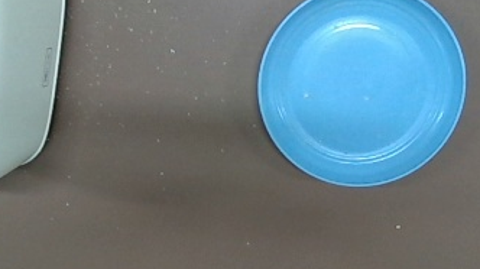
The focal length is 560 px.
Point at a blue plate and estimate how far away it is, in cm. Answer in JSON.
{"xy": [360, 90], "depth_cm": 55.5}
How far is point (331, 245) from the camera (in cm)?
60.1
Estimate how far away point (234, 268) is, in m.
0.611
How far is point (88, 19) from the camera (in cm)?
55.7
